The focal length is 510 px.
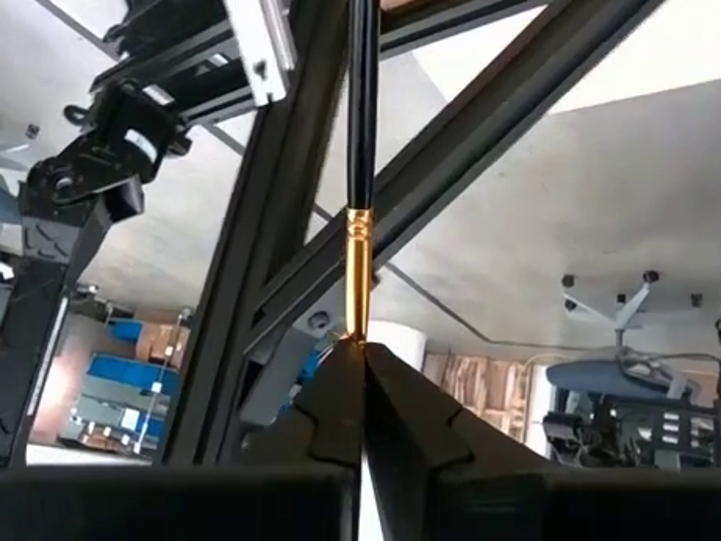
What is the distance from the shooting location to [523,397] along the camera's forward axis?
14.290 ft

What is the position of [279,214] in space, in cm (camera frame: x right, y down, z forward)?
(-3.7, -2.5, 22.8)

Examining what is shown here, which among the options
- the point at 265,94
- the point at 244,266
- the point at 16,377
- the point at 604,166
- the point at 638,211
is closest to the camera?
the point at 244,266

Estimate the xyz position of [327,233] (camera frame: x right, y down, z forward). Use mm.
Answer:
(-13, -14, 199)

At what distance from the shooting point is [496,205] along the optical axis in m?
2.255

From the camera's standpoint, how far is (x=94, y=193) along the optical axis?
38.3 centimetres

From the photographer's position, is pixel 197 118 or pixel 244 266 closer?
pixel 244 266

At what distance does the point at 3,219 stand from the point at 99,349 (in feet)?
10.936

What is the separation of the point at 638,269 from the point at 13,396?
8.878 feet

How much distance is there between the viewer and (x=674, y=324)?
2.940 meters

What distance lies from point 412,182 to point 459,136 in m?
0.022

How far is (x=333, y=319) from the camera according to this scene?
0.200m

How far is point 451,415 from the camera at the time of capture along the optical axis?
0.239 feet

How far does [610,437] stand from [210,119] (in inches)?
52.52

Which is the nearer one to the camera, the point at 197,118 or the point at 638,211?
the point at 197,118

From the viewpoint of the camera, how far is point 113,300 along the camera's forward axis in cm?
547.3

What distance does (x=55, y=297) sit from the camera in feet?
1.188
